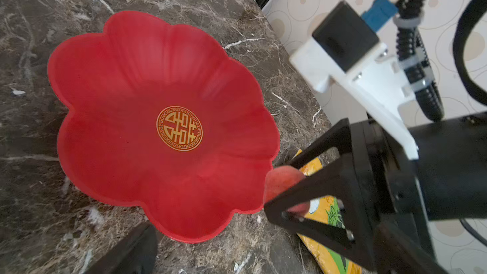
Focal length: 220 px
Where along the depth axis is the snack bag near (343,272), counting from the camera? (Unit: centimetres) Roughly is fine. It's about 33 centimetres away.
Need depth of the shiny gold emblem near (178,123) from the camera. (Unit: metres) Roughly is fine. Maybe 0.29 metres.
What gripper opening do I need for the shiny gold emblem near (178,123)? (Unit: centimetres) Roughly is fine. I'd estimate 6 centimetres.
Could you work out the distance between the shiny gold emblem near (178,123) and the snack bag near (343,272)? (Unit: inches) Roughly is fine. About 12 inches apart.
